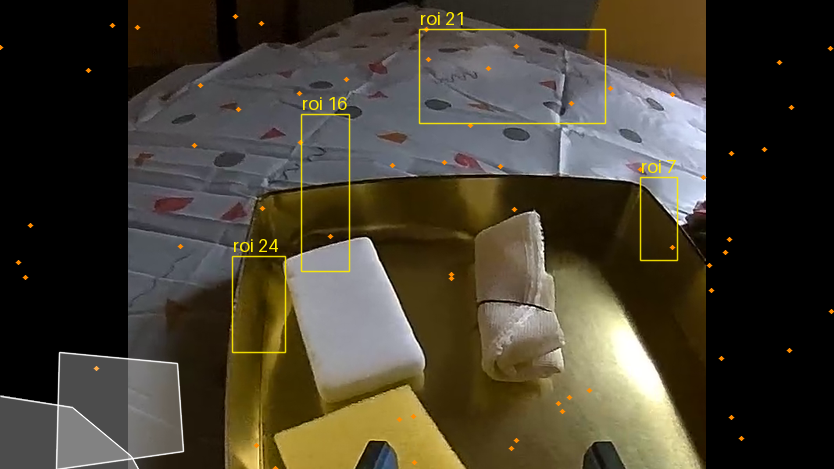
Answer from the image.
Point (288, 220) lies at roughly 12.2 inches from the camera.
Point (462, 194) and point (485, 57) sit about 15.7 inches from each other.
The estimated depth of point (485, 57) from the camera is 25.5 inches.
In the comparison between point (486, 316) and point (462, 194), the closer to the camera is point (486, 316).
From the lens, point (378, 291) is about 10.6 inches away.
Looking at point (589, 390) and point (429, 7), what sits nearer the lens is point (589, 390).
